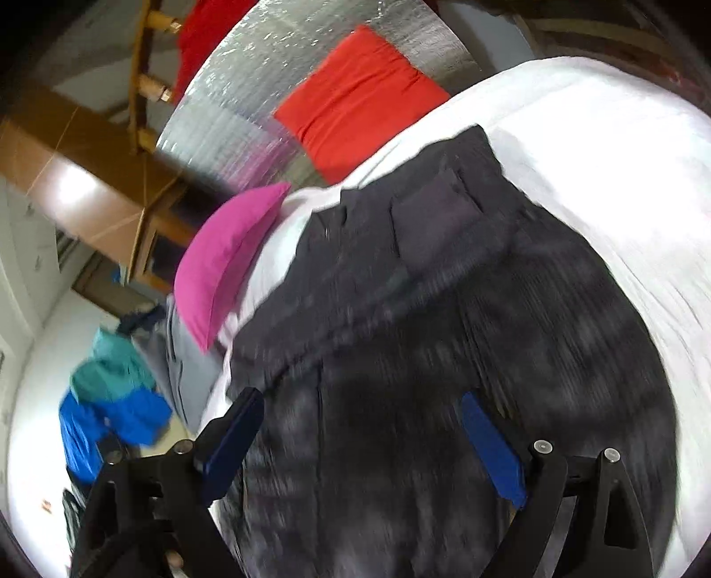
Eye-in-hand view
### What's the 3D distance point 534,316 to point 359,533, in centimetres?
Straight line: 17.6 centimetres.

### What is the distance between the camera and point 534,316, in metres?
Maybe 0.131 metres.

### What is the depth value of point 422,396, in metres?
0.168 metres or so.

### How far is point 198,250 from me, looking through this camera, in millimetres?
Its depth is about 498 millimetres.

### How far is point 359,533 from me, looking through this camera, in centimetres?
13.9 centimetres, roughly.

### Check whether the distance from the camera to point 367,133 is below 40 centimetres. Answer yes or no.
no

